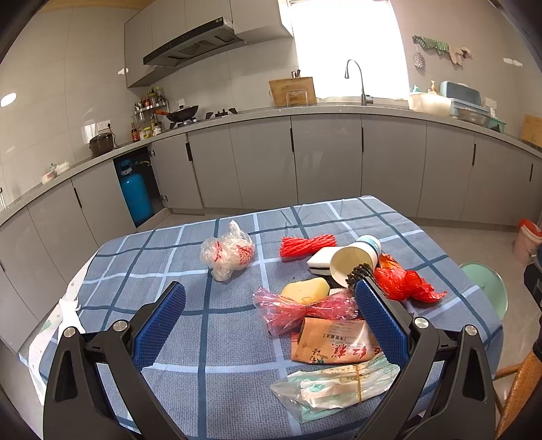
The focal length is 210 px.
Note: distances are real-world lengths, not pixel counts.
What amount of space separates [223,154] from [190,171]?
352 mm

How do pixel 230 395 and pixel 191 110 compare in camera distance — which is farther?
pixel 191 110

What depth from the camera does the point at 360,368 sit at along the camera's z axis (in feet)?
0.542

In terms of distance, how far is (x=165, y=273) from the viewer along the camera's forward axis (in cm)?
40.4

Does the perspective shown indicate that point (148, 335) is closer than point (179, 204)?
Yes

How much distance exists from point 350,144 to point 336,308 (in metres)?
1.146

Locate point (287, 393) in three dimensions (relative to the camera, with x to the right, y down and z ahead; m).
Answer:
(0.019, 0.171, 0.156)

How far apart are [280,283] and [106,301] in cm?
37.3

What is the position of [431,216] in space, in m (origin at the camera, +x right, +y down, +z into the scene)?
(1.140, -0.043, 1.141)

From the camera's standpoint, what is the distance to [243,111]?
69.22 inches

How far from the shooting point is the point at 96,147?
1.237 meters

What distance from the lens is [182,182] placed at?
5.504ft

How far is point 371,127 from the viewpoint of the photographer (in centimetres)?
103.1

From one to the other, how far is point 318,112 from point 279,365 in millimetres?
1233

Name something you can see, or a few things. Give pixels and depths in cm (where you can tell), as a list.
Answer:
- tipped paper cup [354,259]: 28.0 cm
- red plastic bag [402,284]: 25.4 cm
- clear wrapper [335,386]
- brown packet [334,342]: 20.8 cm
- blue checked tablecloth [190,270]: 40.6 cm
- pink wrapper [301,308]: 23.2 cm

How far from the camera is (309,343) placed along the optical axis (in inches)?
8.36

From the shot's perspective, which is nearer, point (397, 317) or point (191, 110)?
point (397, 317)

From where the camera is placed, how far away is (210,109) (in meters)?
1.839
